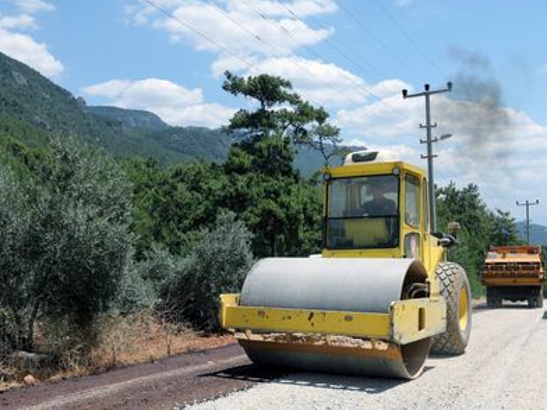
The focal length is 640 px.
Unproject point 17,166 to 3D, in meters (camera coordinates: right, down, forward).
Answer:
(-24.36, -3.63, 62.19)

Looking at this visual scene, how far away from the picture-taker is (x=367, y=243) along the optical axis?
10011 mm

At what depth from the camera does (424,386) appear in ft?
27.2

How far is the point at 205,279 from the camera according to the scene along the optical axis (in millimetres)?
17535

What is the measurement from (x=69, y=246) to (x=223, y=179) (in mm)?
14935

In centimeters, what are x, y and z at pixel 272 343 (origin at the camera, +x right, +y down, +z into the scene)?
(-1, 194, 893)

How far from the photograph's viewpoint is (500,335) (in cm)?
1451

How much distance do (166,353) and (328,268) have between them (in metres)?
5.12

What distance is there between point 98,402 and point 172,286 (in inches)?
411

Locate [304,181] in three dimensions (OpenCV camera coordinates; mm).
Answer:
(1477, -1074, 30031)

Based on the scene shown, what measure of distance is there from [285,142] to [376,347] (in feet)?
64.8

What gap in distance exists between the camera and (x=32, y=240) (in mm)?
11359

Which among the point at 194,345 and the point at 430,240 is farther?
the point at 194,345

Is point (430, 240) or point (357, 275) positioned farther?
point (430, 240)

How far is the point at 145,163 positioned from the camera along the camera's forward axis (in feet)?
229

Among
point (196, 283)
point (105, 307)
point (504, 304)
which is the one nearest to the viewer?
point (105, 307)

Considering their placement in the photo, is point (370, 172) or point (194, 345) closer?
point (370, 172)

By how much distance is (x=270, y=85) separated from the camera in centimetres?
2844

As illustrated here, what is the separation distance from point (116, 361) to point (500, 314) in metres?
14.9

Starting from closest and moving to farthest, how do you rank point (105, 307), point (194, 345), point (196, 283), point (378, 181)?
point (378, 181) → point (105, 307) → point (194, 345) → point (196, 283)

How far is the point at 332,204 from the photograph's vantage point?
1031 cm

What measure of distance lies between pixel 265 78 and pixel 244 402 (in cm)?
2229

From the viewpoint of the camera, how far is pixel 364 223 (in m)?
10.1
